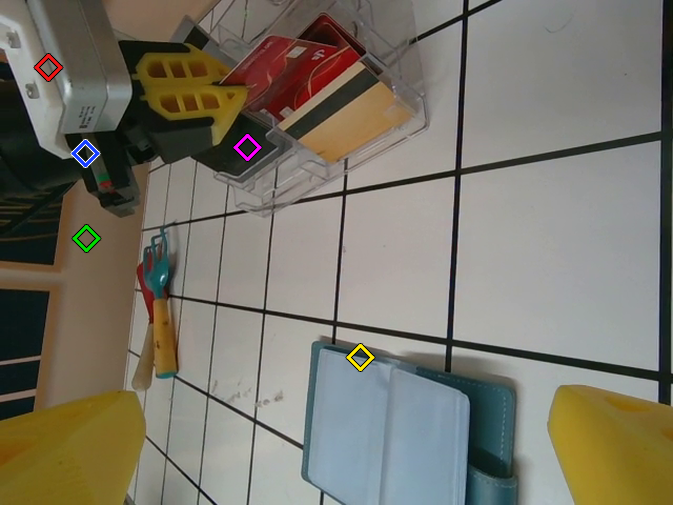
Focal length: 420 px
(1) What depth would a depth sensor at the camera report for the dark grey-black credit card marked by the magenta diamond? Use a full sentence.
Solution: The dark grey-black credit card marked by the magenta diamond lies at roughly 33.9 cm from the camera.
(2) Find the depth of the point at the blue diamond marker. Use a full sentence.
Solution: The distance from the camera to the point at the blue diamond marker comes out to 20.5 cm.
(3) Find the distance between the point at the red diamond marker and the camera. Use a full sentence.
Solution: The point at the red diamond marker lies at roughly 15.6 cm from the camera.
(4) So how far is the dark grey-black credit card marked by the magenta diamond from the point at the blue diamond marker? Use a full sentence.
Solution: Between the dark grey-black credit card marked by the magenta diamond and the point at the blue diamond marker, the distance is 14.9 cm.
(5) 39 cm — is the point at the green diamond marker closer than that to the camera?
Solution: no
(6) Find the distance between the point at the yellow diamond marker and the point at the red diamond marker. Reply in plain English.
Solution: Straight-line distance, the point at the yellow diamond marker to the point at the red diamond marker: 22.3 cm.
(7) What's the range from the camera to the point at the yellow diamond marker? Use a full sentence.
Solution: The camera sees the point at the yellow diamond marker at a depth of 27.9 cm.
